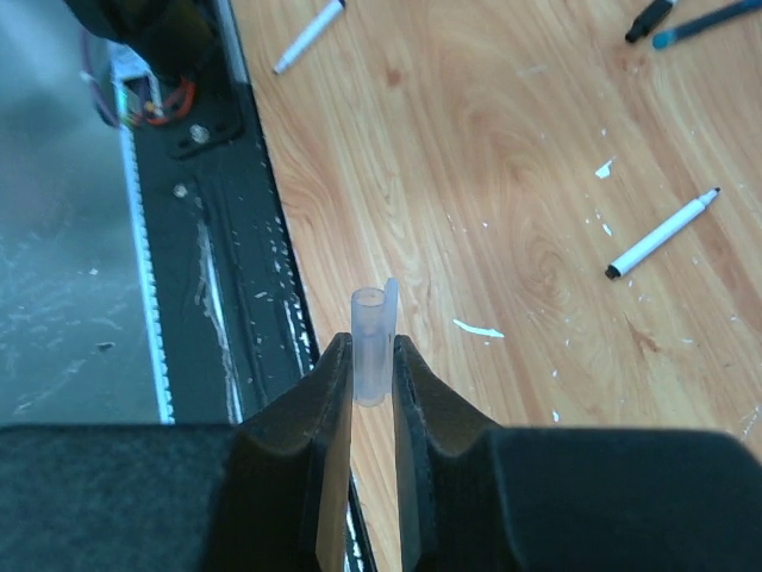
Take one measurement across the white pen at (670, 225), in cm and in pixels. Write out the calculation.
True span ≈ 8.7 cm
Edge pixels: (607, 277), (718, 188)
Apparent span = √((718 - 607)² + (277 - 188)²) = 142 px
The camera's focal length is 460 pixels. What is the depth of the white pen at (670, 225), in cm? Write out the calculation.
Depth = focal length · true span / apparent span = 460 · 8.7 / 142 = 28.2 cm
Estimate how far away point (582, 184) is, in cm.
31.3
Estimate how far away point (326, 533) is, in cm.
6.6
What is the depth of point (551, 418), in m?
0.286
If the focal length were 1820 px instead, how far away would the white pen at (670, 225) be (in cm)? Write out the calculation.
Depth = focal length · true span / apparent span = 1820 · 8.7 / 142 = 111.5 cm
